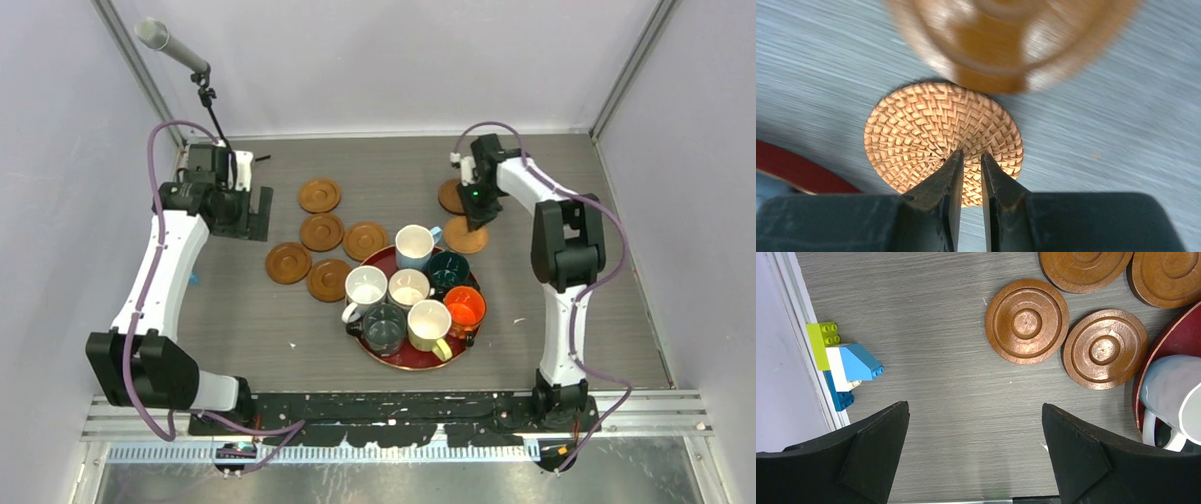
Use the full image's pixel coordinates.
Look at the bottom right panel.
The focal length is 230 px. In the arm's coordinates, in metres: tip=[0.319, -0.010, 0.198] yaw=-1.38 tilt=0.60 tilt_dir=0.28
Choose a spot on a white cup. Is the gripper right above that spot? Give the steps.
White cup: pixel (1175, 393)
Spot straight below the gripper: (984, 357)
Offset right in the image ~ 0.211 m
Offset up in the image ~ -0.024 m
Image right, in the arm's axes = (cos(yaw), sin(yaw)) = (cos(-1.38), sin(-1.38)) = (0.190, -0.982)
Image up, in the arm's axes = (-sin(yaw), cos(yaw)) = (0.982, 0.190)
Move = offset right * image right + offset up * image up = 0.211 * (0.190, -0.982) + (-0.024) * (0.982, 0.190) = (0.017, -0.212) m
Goal = tip + move = (0.319, -0.010) + (0.017, -0.212) = (0.336, -0.222) m
Distance to move = sqrt(0.017**2 + (-0.212)**2) = 0.213 m
Lined up (within 0.02 m)? 0.213 >= 0.02, so no
